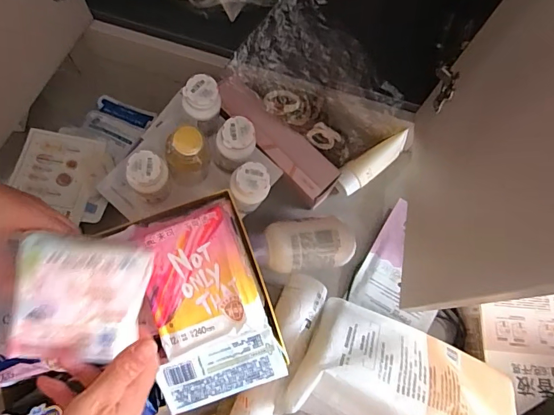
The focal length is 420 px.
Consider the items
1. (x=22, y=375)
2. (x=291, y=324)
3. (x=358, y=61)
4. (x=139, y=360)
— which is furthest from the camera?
(x=358, y=61)

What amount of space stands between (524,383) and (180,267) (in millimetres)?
476

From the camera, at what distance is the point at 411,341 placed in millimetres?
539

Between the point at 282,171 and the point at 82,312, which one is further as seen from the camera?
the point at 282,171

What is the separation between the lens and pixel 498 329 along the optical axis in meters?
0.594

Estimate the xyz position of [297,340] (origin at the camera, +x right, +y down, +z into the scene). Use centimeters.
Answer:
(2.3, 17.0, 54.1)

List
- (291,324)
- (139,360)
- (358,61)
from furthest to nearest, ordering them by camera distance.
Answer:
1. (358,61)
2. (291,324)
3. (139,360)

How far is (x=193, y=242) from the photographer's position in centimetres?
38.5

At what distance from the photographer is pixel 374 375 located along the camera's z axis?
1.538 ft

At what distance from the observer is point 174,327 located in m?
0.386

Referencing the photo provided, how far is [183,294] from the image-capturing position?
1.263 feet

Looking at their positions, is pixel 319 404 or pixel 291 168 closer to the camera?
pixel 319 404

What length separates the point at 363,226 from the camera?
0.680 m

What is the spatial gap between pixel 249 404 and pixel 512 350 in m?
0.353

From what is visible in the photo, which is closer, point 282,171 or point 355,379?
point 355,379

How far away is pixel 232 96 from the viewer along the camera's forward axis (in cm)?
59.5

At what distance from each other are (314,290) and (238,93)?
0.295 meters

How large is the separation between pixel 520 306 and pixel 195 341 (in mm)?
454

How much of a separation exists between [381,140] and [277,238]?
0.231 metres

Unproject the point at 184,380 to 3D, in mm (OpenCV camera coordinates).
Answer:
(-92, 170, 408)

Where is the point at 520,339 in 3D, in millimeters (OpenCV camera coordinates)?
(316, 173, 592)

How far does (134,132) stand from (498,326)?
606 millimetres

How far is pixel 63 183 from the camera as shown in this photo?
614 millimetres
